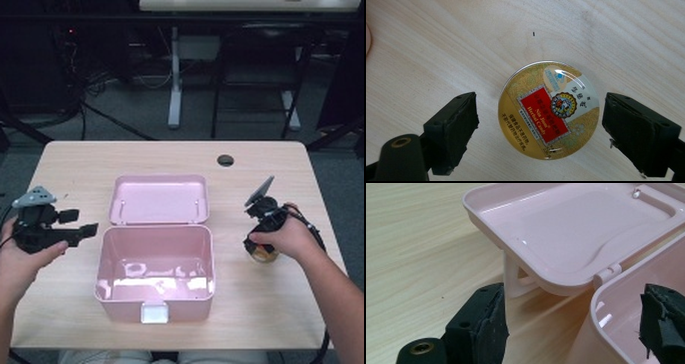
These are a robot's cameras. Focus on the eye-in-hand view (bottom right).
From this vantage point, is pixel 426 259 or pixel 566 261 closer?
pixel 566 261

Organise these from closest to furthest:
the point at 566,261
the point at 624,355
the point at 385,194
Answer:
the point at 624,355 → the point at 566,261 → the point at 385,194

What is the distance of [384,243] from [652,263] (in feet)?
1.051

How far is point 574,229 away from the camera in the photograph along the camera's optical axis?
0.248m

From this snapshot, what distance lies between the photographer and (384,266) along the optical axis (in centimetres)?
31.6

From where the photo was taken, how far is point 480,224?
22.9cm

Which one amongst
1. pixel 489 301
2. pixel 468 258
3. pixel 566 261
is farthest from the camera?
pixel 468 258

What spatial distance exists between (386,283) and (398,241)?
6.8cm

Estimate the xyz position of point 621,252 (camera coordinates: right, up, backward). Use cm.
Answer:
(8.4, 1.8, -20.8)

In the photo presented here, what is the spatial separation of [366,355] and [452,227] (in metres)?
0.193

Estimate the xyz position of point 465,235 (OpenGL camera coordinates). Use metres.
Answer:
(-0.083, 0.052, -0.357)

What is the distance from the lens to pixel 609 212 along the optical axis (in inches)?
10.68

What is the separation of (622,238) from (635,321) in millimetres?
115

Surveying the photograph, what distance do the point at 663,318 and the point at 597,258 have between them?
12.9 centimetres

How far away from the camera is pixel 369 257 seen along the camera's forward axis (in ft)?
1.061

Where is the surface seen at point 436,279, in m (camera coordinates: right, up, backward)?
(-0.105, -0.008, -0.307)

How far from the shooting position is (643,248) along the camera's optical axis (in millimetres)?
205

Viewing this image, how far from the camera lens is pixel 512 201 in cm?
27.7

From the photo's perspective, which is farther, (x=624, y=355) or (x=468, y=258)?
(x=468, y=258)

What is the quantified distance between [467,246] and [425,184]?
15.8cm

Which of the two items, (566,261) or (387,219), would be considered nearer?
(566,261)

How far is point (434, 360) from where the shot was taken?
0.066 metres

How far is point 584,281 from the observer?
174 mm
